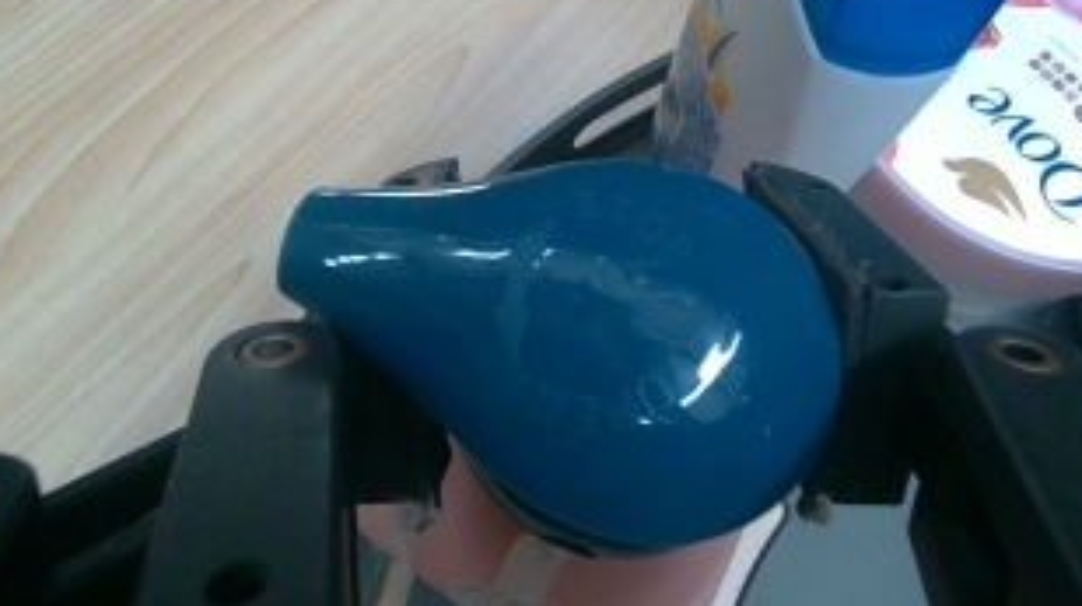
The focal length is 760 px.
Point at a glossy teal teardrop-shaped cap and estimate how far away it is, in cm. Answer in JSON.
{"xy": [586, 306], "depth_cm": 7.4}
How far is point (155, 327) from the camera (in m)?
0.222
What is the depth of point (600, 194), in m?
0.081
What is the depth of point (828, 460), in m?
0.082
